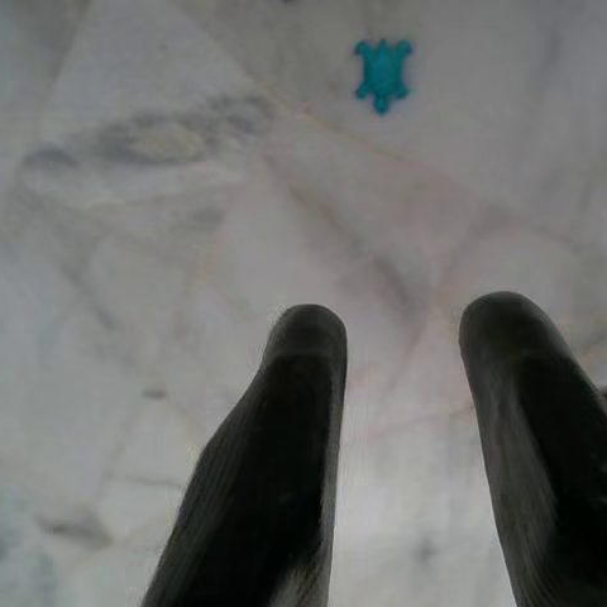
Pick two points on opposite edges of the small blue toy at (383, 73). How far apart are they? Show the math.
True span ≈ 9.0 cm
Edges: (383, 39), (383, 114)
Span in pixels = 114 − 39 = 75 px
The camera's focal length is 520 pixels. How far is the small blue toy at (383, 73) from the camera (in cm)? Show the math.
Distance = focal length × true span ÷ span in pixels = 520 × 9.0 ÷ 75 = 62.4 cm
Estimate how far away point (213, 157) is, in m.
0.674
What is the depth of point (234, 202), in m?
0.673
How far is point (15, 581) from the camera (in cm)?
77.1
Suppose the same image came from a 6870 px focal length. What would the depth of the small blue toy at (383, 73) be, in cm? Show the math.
Distance = focal length × true span ÷ span in pixels = 6870 × 9.0 ÷ 75 = 824.4 cm
